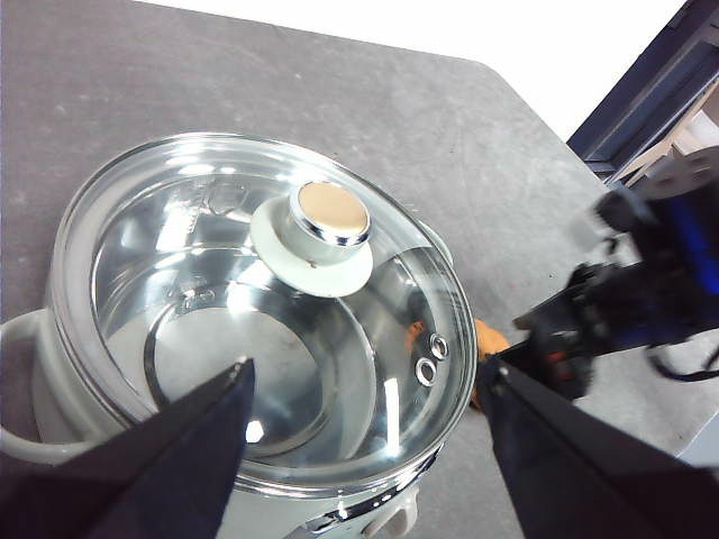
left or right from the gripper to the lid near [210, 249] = left
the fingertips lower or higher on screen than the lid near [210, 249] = lower
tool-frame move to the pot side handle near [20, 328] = left: 156 mm, down: 33 mm, forward: 91 mm
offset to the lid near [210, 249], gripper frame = left: 111 mm, down: 41 mm, forward: 228 mm
